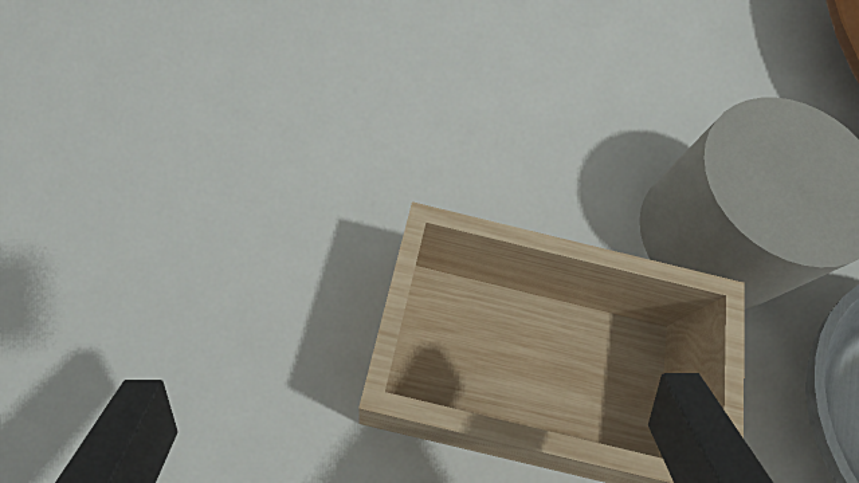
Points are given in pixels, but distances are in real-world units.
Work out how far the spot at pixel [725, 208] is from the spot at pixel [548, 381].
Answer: ~69 mm.
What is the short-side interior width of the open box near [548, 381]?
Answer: ~45 mm.
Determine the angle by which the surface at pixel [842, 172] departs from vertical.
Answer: ~90°.
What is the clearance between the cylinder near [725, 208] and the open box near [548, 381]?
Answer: ~10 mm.
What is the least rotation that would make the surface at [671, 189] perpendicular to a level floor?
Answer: ~0°.
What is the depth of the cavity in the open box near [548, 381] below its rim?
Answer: ~33 mm.
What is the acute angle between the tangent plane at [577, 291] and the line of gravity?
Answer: ~0°.
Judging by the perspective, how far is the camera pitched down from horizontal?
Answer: ~67°.
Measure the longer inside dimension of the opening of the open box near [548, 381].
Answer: ~81 mm.
